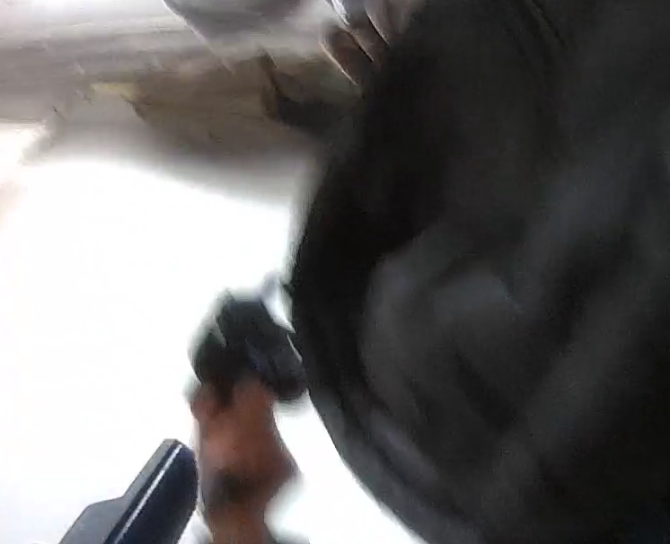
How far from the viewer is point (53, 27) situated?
7.797 feet

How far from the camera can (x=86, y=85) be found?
258.6cm

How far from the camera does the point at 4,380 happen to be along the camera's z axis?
138.7 cm

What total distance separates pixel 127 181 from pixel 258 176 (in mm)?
596

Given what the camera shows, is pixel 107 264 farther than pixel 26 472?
Yes

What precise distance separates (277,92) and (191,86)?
39.8 centimetres

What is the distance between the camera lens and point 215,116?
94.02 inches

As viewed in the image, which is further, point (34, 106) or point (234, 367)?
point (34, 106)

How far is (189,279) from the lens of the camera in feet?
6.282

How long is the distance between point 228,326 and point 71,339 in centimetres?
136.9

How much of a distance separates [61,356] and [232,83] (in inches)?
55.45

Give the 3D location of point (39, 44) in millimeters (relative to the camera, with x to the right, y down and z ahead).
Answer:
(-1565, -1187, 2420)

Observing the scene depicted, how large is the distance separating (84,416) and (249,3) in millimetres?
1179

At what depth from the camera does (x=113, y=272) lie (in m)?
1.864

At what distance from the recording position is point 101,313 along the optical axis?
5.569 ft

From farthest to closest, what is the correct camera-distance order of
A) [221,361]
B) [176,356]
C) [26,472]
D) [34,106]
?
1. [34,106]
2. [176,356]
3. [26,472]
4. [221,361]

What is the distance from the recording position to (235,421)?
17.05 inches

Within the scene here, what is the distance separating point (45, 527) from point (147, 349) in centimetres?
65.8

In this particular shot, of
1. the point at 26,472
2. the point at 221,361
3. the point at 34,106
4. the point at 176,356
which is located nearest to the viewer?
the point at 221,361

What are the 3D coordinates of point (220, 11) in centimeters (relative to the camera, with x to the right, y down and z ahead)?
(-16.3, -35.6, 68.8)

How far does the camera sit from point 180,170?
242.1 centimetres

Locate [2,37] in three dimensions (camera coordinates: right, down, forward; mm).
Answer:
(-1801, -1251, 2367)

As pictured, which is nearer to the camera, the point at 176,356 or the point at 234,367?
the point at 234,367
